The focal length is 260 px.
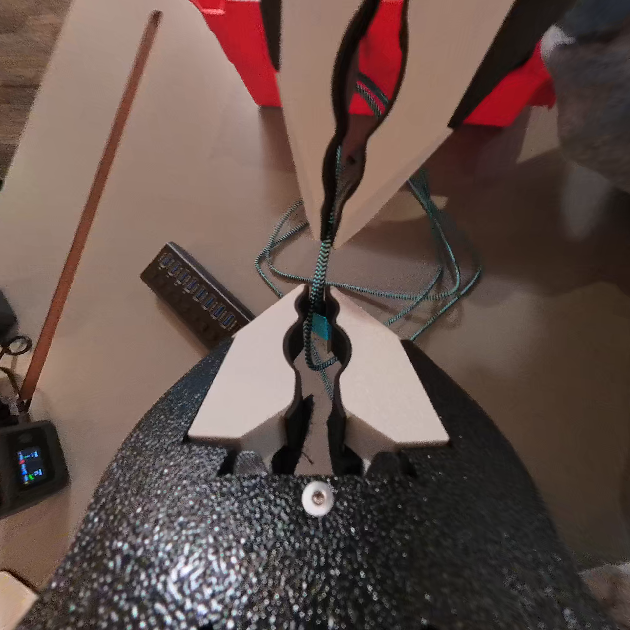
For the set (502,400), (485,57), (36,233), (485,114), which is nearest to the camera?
(485,57)

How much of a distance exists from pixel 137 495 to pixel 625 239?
0.341 m

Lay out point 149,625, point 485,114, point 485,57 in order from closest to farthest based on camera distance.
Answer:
point 149,625 → point 485,57 → point 485,114

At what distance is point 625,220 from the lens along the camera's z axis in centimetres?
21.5

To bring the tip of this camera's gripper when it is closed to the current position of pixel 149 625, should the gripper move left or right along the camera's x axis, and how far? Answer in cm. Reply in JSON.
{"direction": "left", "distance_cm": 2.3}

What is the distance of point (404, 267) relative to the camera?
0.244 metres

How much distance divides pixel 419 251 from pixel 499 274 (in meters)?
0.069

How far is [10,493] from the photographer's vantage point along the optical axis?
231mm

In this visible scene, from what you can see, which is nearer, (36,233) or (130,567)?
(130,567)

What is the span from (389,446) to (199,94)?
1.418ft

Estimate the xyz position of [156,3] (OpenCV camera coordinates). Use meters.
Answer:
(-0.221, -0.434, 0.369)

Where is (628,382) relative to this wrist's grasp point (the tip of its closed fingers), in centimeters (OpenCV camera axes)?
(23.4, 6.6, 4.5)

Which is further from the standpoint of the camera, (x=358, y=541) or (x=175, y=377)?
(x=175, y=377)

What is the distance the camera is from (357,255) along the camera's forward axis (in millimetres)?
255

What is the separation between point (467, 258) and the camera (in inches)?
9.24

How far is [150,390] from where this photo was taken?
0.274 meters

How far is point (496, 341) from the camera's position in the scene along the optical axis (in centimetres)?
21.9

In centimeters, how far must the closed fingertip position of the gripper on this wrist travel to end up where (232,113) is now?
29.1

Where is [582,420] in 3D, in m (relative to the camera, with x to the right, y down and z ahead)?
(0.201, 0.079, 0.199)

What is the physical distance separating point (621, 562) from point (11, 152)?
2.543 metres

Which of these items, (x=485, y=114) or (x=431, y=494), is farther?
(x=485, y=114)

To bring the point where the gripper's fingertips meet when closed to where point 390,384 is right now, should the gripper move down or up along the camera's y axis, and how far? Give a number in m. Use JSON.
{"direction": "down", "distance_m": 0.036}

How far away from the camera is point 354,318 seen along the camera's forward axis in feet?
0.351

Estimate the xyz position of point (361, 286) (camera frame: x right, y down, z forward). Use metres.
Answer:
(0.044, -0.027, 0.249)

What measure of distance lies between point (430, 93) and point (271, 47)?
0.169 ft

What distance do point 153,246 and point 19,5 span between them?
2894 mm

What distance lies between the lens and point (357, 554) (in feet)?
0.141
